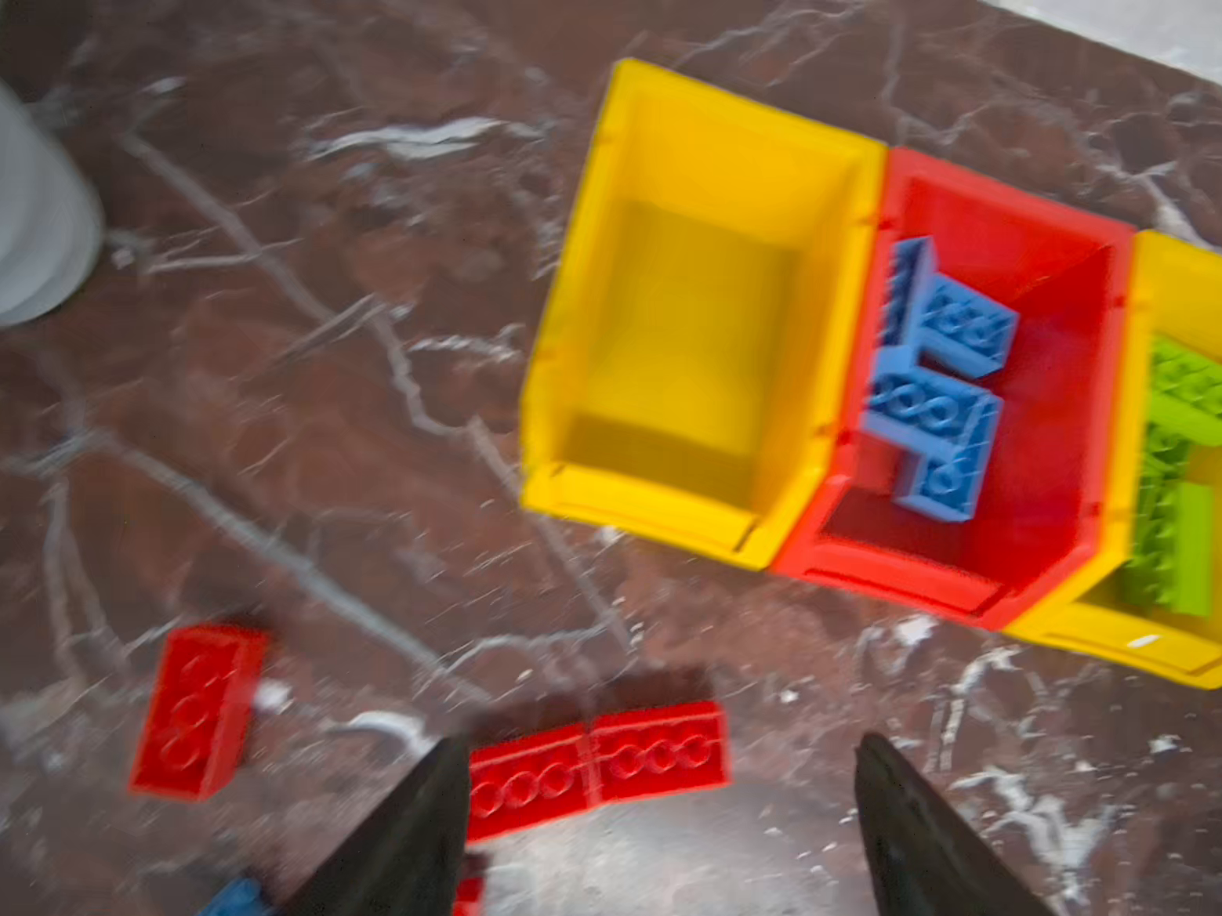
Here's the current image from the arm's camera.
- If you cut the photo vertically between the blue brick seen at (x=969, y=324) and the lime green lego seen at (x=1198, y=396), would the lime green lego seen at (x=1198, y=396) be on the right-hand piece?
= yes
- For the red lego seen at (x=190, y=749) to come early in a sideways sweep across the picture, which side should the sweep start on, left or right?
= left
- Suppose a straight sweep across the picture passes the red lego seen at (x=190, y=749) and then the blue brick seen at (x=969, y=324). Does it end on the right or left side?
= right
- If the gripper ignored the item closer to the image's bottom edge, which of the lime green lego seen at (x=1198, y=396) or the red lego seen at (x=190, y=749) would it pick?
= the lime green lego
